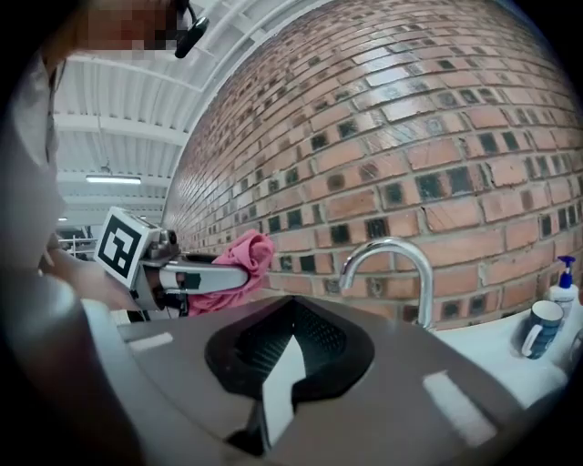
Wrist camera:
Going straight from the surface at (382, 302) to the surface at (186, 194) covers 1664 mm.
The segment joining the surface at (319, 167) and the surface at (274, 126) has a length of 256 mm.
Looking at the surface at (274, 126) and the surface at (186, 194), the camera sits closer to the surface at (274, 126).
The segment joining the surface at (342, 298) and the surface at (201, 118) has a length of 1844 mm.
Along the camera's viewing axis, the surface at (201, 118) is 1030 mm out.
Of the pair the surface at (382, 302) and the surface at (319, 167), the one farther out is the surface at (319, 167).
